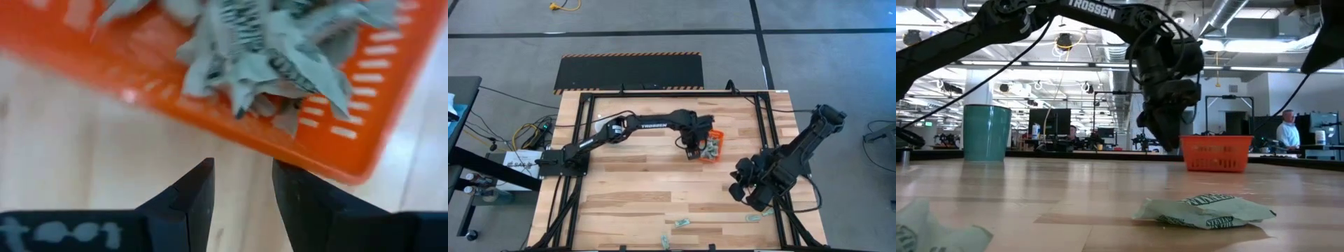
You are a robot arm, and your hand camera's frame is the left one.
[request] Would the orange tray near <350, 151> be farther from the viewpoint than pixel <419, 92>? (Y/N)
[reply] N
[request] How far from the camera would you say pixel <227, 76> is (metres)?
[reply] 0.102 metres
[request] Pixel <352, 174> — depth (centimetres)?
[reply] 9.3 centimetres
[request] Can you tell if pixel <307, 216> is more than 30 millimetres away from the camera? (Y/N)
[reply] Y
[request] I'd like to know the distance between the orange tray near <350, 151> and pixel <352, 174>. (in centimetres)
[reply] 1.2 centimetres
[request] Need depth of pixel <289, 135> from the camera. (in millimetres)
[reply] 133 millimetres
